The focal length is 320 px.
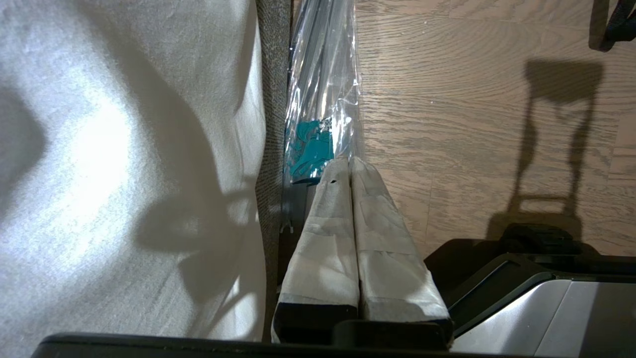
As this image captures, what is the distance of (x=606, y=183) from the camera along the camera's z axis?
563mm

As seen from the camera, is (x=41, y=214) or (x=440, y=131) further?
(x=440, y=131)

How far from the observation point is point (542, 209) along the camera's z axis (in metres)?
0.569

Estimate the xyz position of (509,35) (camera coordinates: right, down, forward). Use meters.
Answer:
(0.319, -0.246, 0.530)

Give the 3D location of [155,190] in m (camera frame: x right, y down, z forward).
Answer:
(-0.059, 0.003, 0.116)

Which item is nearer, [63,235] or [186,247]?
[63,235]

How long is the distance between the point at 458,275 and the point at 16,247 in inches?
24.77

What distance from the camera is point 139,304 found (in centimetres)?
11.1

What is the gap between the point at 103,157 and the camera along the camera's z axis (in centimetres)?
9.5

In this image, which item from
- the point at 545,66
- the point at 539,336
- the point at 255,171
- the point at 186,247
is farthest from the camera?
the point at 545,66

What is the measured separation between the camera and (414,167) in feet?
1.865

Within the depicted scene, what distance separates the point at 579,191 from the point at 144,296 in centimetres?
69.4

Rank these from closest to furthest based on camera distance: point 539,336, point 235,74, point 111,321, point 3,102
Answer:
point 3,102 → point 111,321 → point 235,74 → point 539,336

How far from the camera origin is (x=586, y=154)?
1.824 feet

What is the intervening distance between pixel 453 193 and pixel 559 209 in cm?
19.2

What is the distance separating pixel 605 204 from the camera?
567 millimetres

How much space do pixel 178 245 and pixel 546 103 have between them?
63.0 cm

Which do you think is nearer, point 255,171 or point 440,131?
point 255,171

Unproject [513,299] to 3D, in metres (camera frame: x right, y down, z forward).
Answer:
(0.214, 0.129, 0.349)

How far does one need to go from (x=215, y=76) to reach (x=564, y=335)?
17.05 inches

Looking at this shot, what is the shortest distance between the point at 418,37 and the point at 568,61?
0.255 m

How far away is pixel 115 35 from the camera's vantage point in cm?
10.0

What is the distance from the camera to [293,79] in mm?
501
